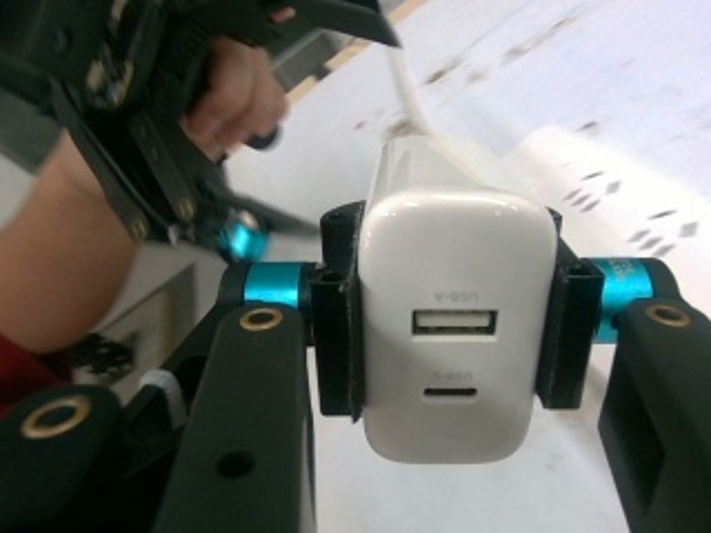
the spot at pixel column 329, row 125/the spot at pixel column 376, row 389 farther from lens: The spot at pixel column 329, row 125
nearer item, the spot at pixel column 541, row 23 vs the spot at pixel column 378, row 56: The spot at pixel column 541, row 23
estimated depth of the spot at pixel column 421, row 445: 3.9 inches
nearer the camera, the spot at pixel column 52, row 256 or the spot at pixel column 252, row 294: The spot at pixel column 252, row 294
